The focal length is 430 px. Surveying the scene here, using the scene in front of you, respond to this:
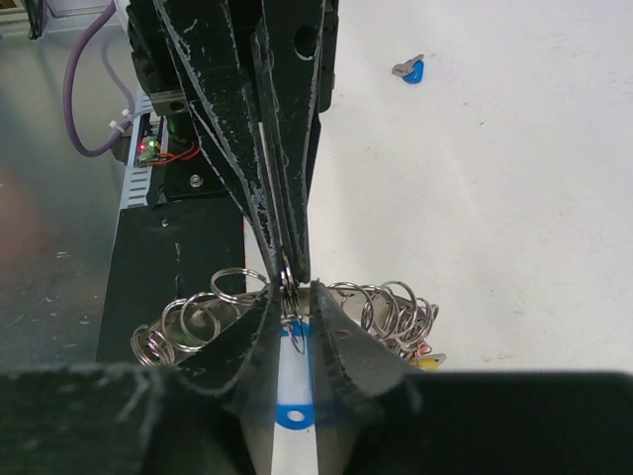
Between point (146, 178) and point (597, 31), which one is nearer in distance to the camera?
point (146, 178)

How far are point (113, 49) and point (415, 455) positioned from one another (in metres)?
0.682

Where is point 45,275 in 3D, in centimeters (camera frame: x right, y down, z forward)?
(-25.4, 3.6, 38.6)

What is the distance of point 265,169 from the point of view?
137 mm

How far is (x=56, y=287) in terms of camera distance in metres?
0.378

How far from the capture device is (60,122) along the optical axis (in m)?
0.502

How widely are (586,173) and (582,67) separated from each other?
0.180 metres

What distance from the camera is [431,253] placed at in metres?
0.392

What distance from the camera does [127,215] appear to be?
421mm

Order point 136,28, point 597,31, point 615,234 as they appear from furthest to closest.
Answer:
point 597,31, point 615,234, point 136,28

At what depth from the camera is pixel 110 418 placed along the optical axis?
3.0cm

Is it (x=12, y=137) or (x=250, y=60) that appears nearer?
(x=250, y=60)

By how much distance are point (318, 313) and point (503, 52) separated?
0.566 metres

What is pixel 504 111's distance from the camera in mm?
497

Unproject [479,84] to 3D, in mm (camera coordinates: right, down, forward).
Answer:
(196, -185, 524)

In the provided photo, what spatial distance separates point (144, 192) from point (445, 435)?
45.2cm

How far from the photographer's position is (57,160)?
0.467 m
